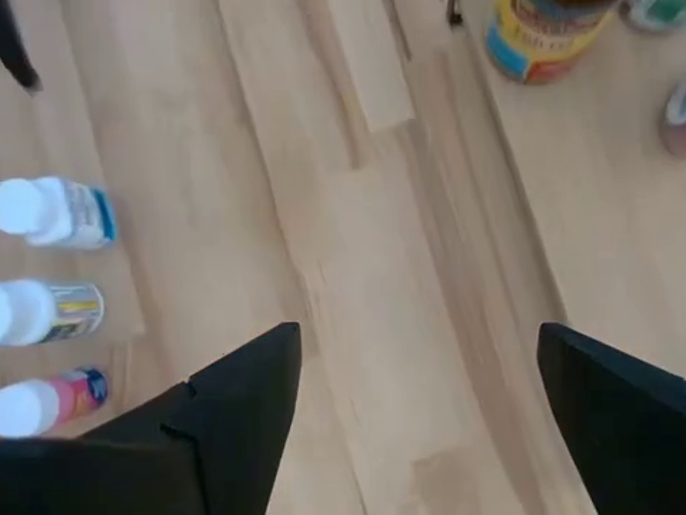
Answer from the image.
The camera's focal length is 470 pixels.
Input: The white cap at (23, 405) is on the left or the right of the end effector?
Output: Left, no doubt.
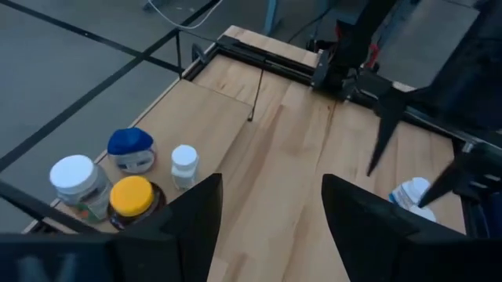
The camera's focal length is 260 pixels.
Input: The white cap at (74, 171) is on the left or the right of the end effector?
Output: Left, no doubt.
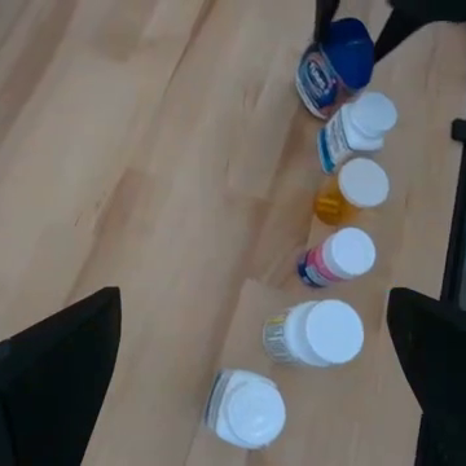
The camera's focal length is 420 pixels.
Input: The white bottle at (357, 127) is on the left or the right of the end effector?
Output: Right, no doubt.
